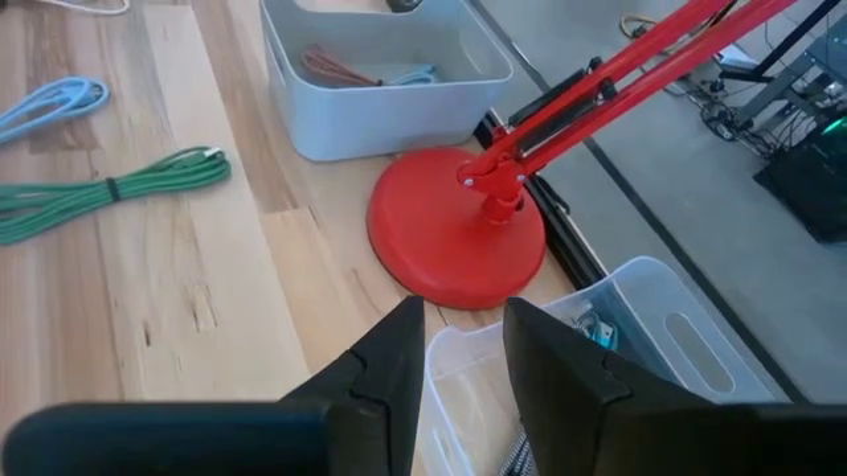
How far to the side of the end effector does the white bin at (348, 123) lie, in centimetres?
6.9 cm to the left
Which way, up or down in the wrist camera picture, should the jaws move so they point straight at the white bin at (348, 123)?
up
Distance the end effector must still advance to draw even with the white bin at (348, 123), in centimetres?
24.9 cm
